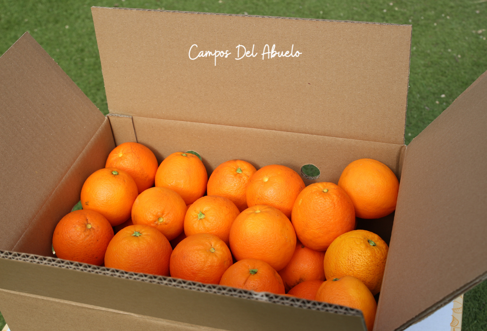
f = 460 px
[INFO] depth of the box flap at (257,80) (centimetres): 63.6
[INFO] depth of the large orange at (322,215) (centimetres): 56.0
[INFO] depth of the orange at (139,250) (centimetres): 53.5
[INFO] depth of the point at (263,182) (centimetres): 61.1
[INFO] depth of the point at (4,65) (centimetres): 56.7
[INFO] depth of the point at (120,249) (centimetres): 53.6
